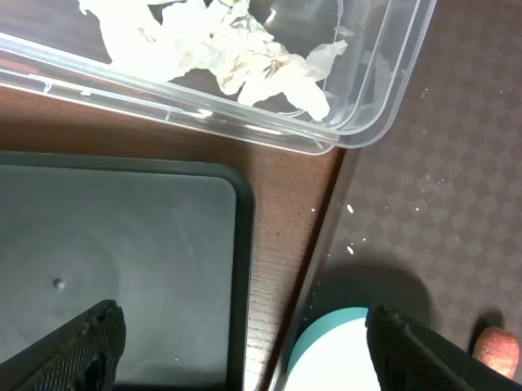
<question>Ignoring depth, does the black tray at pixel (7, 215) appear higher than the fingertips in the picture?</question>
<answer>yes</answer>
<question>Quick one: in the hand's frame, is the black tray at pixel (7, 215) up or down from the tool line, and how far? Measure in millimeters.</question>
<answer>down 49</answer>
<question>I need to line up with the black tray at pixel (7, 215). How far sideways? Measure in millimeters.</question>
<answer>left 168</answer>
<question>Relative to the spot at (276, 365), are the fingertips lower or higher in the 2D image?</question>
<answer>higher</answer>
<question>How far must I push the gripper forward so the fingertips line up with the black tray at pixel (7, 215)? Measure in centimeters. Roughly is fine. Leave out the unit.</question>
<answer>15</answer>
